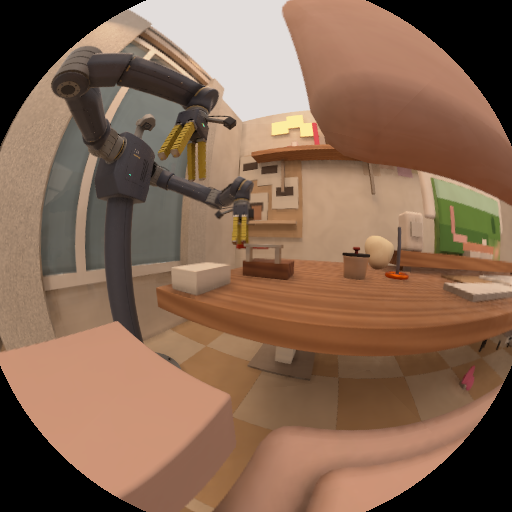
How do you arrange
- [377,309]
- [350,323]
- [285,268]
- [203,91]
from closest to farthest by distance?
[350,323], [377,309], [203,91], [285,268]

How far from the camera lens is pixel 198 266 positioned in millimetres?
373

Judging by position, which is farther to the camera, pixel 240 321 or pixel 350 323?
pixel 240 321

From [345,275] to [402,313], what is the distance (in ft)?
1.083

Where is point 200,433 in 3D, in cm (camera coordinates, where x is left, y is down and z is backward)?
(1.7, 5.6, -2.9)

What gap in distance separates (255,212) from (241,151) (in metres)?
1.162

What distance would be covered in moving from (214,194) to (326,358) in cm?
137.9

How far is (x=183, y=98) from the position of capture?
0.247 m

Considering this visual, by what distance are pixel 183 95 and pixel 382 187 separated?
2383 millimetres

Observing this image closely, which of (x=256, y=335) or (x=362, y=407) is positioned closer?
(x=256, y=335)

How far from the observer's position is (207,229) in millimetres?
1900

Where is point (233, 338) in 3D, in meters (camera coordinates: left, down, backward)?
(0.202, 0.739, -1.372)

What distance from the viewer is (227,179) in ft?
7.166

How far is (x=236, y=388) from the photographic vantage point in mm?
775

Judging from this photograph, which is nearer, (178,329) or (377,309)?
(377,309)

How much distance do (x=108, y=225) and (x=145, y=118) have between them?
57.5cm

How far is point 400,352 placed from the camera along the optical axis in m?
0.155

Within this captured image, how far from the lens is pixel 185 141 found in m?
0.254

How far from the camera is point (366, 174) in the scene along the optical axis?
1719mm

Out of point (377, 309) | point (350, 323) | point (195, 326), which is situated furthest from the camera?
point (195, 326)

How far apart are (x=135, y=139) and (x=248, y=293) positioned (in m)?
0.850

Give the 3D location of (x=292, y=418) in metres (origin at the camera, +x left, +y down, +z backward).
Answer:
(-0.183, 0.813, -0.544)

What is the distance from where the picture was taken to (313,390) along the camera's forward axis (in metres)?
0.735
